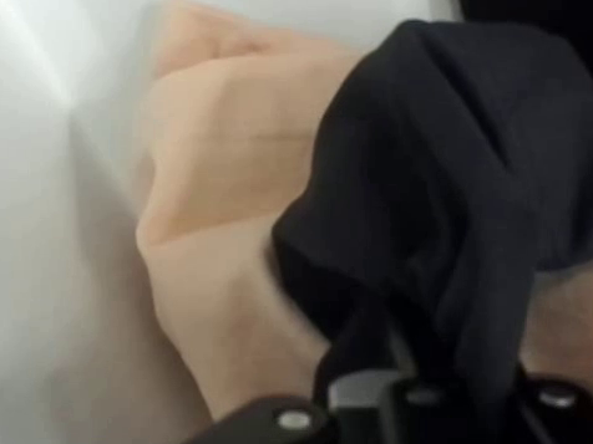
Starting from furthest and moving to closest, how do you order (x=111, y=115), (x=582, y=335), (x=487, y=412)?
(x=111, y=115)
(x=582, y=335)
(x=487, y=412)

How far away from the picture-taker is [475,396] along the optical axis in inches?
5.32

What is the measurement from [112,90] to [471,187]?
13.3 cm

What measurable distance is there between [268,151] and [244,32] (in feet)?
0.13

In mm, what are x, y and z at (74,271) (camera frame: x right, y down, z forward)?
(-54, 12, 222)

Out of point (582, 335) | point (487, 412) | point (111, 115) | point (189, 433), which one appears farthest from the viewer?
point (111, 115)

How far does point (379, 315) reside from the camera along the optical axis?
163mm

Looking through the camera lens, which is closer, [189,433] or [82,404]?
[82,404]

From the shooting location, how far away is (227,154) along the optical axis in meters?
0.21

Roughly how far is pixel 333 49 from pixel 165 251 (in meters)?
0.06

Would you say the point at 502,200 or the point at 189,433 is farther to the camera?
the point at 189,433

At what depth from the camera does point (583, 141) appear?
16.1 centimetres

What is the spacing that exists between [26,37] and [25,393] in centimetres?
10.9

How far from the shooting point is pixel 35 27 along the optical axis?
24.8cm

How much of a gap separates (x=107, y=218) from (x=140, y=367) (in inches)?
1.80

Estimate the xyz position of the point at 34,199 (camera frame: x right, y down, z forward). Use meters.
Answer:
(-0.065, -0.005, 0.223)

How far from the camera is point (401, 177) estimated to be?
15.8 centimetres

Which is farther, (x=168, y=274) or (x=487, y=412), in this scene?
(x=168, y=274)

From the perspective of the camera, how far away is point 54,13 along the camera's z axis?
0.810 feet

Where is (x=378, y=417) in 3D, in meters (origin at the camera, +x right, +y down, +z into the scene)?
(0.011, 0.027, 0.126)

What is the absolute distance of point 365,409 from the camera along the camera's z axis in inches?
5.06

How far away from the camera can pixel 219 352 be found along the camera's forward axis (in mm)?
206
